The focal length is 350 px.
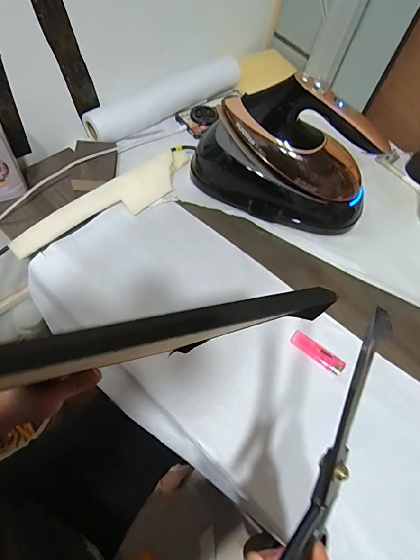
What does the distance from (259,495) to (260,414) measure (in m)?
0.09

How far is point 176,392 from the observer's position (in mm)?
458

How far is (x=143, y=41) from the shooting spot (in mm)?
712

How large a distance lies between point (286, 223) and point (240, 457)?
0.37 metres

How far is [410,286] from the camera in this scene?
0.57m

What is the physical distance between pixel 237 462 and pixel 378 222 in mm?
459

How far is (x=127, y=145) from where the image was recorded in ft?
2.22

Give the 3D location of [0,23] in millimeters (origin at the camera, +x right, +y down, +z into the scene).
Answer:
(-279, -341, 472)

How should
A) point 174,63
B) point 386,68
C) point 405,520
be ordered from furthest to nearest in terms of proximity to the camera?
1. point 174,63
2. point 386,68
3. point 405,520

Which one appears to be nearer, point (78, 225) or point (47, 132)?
point (78, 225)

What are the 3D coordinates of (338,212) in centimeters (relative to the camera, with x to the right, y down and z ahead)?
(22.0, -11.6, 60.6)

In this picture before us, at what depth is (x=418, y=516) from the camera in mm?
401

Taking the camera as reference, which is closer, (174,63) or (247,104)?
(247,104)

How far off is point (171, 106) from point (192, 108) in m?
0.04

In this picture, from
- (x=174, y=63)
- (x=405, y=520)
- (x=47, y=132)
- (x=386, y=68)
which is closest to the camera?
(x=405, y=520)

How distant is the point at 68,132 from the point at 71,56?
12.1 centimetres

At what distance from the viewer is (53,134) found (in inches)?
24.76

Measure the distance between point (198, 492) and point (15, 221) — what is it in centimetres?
78.6

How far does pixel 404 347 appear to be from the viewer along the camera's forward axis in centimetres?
51.6

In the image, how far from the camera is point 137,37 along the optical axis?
0.70m

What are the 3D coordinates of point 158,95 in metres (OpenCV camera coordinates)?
(-0.100, -0.357, 0.686)

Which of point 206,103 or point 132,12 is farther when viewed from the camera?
point 206,103

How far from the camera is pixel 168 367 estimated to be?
0.47m
